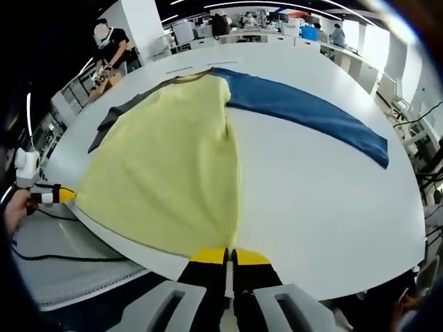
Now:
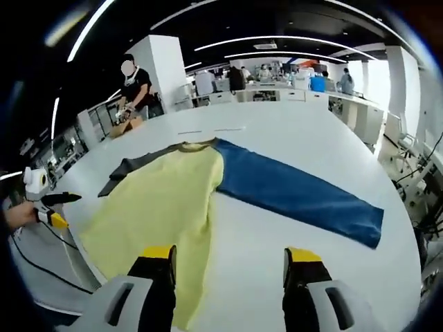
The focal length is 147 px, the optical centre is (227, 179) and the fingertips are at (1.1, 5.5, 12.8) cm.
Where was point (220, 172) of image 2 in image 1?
[227, 91]
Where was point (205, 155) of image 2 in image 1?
[206, 81]
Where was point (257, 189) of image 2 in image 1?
[270, 103]
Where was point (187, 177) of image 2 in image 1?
[190, 99]
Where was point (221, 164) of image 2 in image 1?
[226, 86]
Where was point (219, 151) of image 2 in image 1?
[219, 76]
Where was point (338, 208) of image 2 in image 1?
[348, 126]
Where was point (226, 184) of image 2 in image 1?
[236, 100]
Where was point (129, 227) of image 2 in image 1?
[130, 162]
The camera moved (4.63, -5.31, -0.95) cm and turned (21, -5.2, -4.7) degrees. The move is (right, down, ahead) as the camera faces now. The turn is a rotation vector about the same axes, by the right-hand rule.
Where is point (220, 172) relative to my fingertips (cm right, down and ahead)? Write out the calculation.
Same point in image 1: (227, 91)
Lens distortion: noticeable, but triangulation still works here
Corrected for the turn = (227, 91) rotated by (-21, 5.2, 4.7) degrees = (244, 154)
Parallax in x = 244 − 220 = 24 px
Pixels from centre = 244 − 227 = 17 px
Depth = (focal length × move right − pixels from centre × move ahead) / parallax = (147 × 4.63 − 17 × (-0.95)) / 24 = (680.61 − (-16.15)) / 24 = 696.76 / 24 = 29.0 cm
Right of the camera = (x − centre x) × depth / focal length = (220 − 227) × 29.0 / 147 = -1.4 cm
Down from the camera = (y − centre y) × depth / focal length = (172 − 179) × 29.0 / 147 = -1.4 cm
From the fingertips = (right, down, depth) − fingertips = (-1.4, -1.4, 29.0) − (1.1, 5.5, 12.8) = (-2.5, -6.9, 16.2) cm
Between the fingers? no
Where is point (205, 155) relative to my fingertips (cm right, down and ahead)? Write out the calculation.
Same point in image 1: (206, 81)
Lens distortion: too large to triangulate
Estimated depth ≈ 34.4 cm
Right of the camera ≈ -5.0 cm
Down from the camera ≈ -5.7 cm
From the fingertips = (right, down, depth) − fingertips = (-5.0, -5.7, 34.4) − (1.1, 5.5, 12.8) = (-6.1, -11.2, 21.6) cm
Between the fingers? no
